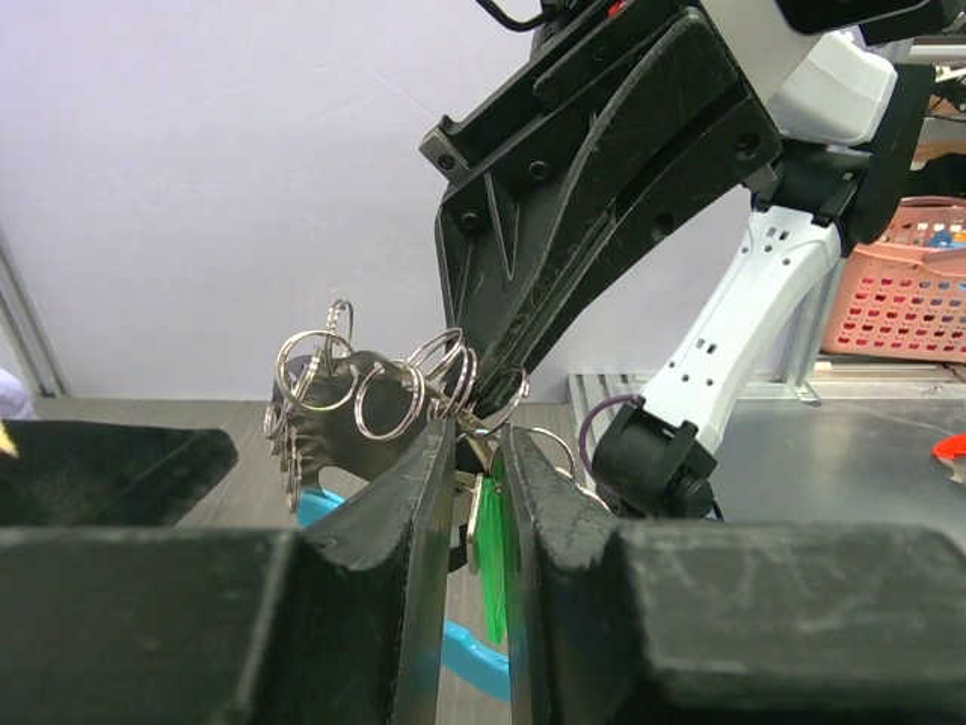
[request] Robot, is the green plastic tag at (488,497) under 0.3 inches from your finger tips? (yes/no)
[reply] no
